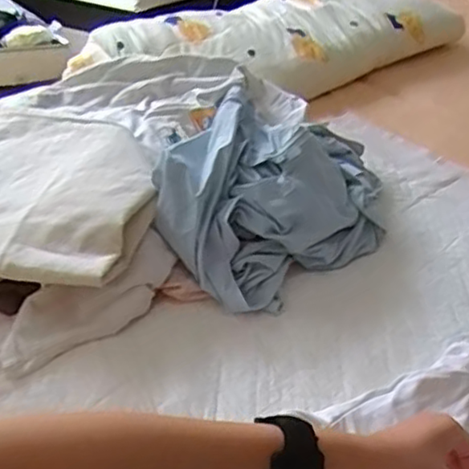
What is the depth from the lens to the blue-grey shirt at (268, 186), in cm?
73.8
